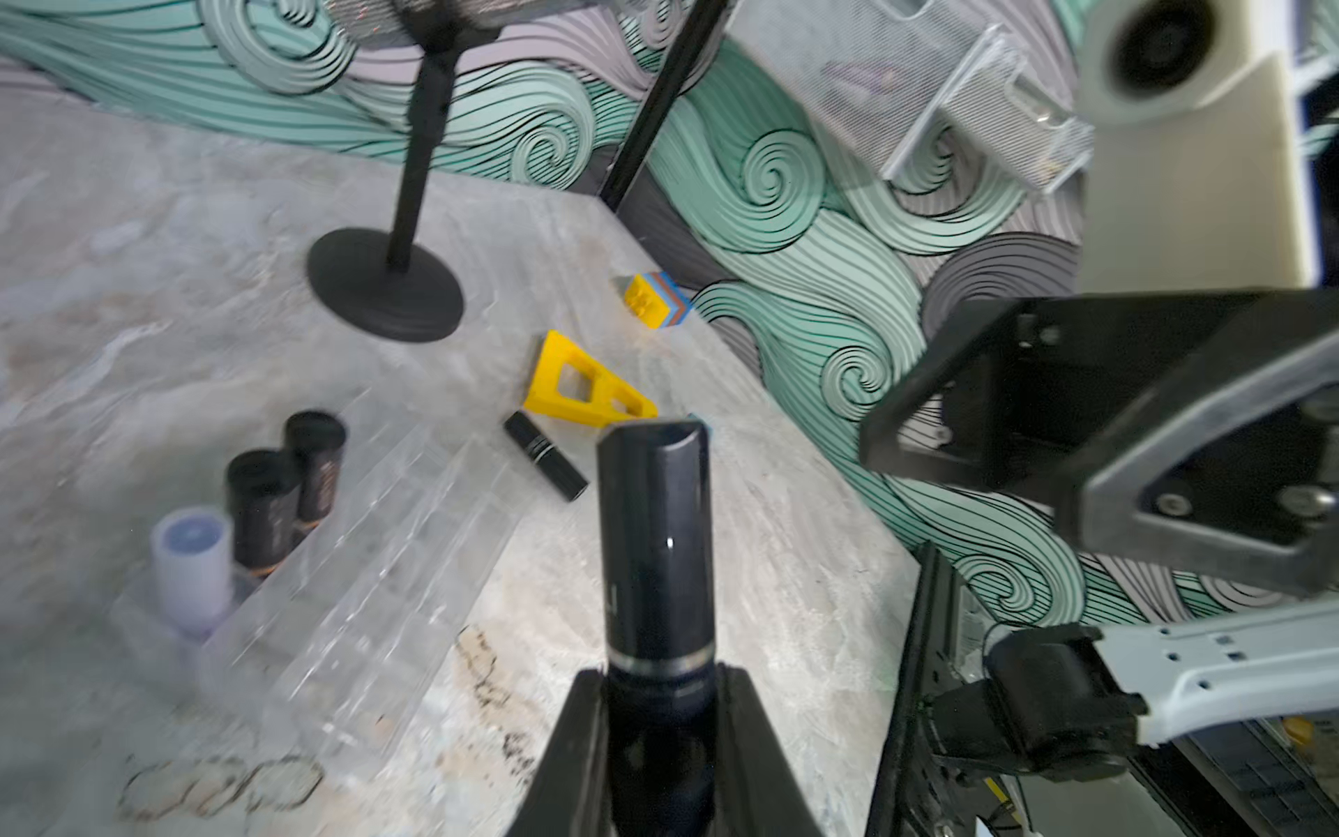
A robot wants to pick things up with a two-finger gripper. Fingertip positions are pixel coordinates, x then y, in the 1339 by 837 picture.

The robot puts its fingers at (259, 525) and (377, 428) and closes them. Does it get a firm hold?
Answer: No

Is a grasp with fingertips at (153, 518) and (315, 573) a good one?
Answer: Yes

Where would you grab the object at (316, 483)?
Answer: [[197, 496], [316, 550]]

